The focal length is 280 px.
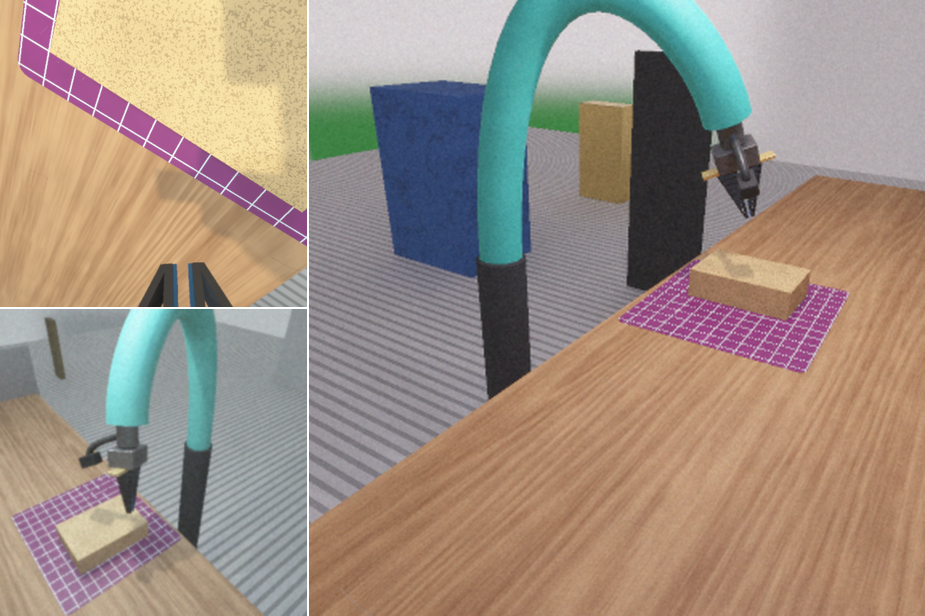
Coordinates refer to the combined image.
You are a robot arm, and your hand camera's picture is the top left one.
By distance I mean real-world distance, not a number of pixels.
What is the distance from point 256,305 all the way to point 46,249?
130.5 cm

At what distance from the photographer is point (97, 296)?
381 millimetres

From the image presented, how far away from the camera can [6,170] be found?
1.051ft

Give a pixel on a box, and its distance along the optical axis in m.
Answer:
(252,63), 0.124 m

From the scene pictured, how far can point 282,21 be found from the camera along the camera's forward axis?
112 millimetres

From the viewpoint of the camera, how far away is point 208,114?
5.69 inches

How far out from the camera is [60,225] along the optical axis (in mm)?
333

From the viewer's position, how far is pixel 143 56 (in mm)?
143

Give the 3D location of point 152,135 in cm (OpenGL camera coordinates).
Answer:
(0.0, 1.5, -22.3)

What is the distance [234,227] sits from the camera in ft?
0.776

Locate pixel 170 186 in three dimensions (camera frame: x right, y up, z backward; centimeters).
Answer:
(1.5, -2.8, -24.2)

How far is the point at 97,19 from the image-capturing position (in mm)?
144
